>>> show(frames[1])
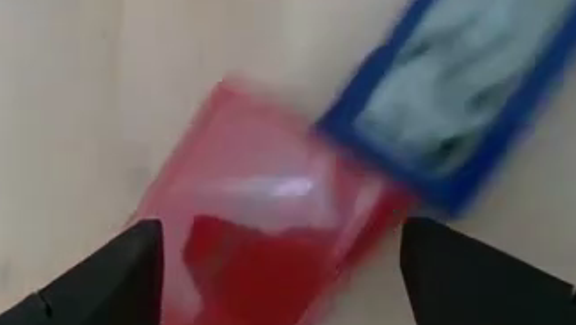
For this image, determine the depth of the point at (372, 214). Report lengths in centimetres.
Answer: 11.3
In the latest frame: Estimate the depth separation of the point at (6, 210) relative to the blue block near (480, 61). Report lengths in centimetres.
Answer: 4.6
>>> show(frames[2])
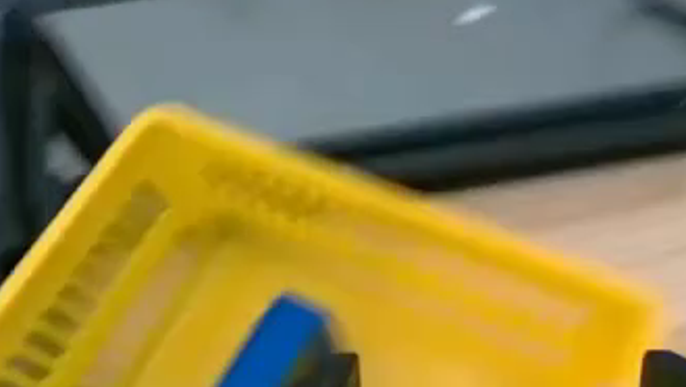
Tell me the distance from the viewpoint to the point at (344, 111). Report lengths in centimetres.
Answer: 140.7
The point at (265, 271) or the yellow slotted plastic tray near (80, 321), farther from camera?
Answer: point at (265, 271)
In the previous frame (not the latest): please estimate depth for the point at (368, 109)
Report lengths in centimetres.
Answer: 12.4
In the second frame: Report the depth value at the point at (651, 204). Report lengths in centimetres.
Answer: 23.4
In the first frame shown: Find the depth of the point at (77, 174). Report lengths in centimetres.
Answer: 16.0
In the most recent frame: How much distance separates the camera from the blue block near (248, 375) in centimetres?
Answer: 18.6
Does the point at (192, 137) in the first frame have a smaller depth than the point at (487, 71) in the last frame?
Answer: yes
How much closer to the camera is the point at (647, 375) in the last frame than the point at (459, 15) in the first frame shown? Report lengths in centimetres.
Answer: 2.5
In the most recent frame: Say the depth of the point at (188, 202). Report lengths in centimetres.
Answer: 23.0
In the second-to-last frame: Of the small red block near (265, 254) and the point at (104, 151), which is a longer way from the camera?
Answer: point at (104, 151)
